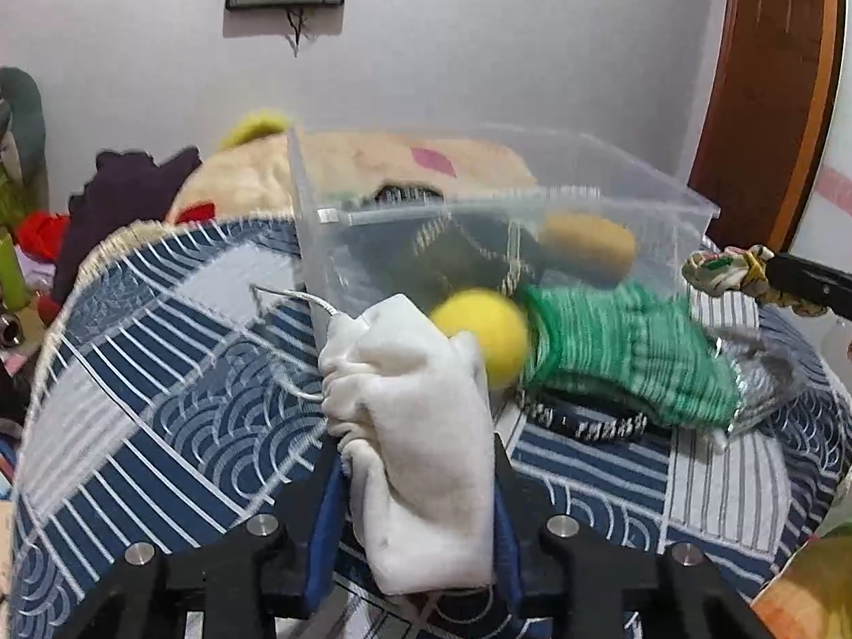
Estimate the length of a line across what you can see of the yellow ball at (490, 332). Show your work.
Actual size ≈ 4.2 cm
Opposite edges: (457, 293), (522, 368)
Size in pixels = √((522 - 457)² + (368 - 293)²) = 99 px
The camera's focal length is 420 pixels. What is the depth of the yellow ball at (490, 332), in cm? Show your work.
Depth = focal length × actual size / size in pixels = 420 × 4.2 / 99 = 17.8 cm
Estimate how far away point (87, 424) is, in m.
0.154
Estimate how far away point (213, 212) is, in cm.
55.7
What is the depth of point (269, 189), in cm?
61.1
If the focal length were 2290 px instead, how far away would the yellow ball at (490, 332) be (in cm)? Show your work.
Depth = focal length × actual size / size in pixels = 2290 × 4.2 / 99 = 97.2 cm
